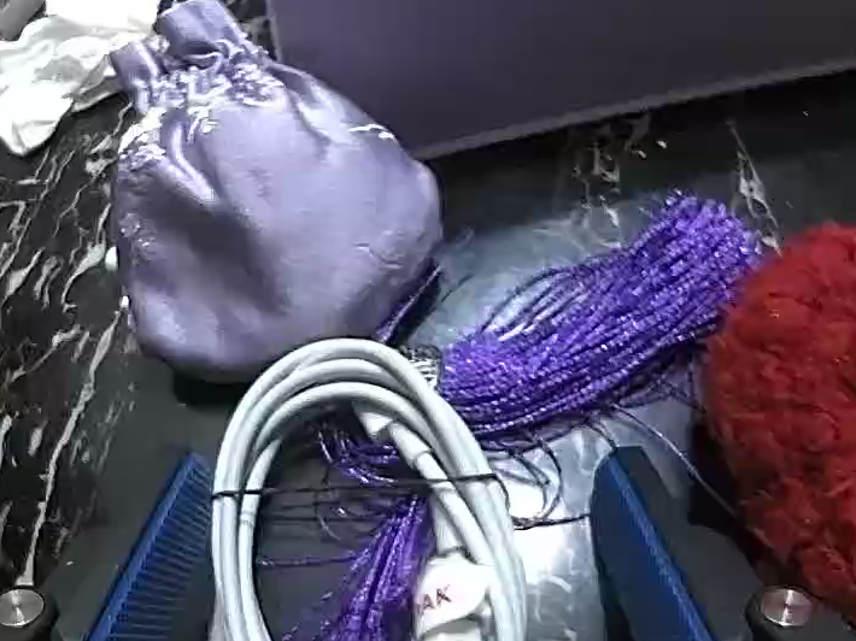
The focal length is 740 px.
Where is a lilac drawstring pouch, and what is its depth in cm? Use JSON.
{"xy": [273, 217], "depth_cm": 12.5}
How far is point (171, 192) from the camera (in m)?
0.128
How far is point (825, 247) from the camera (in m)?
0.097
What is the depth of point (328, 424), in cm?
13.3
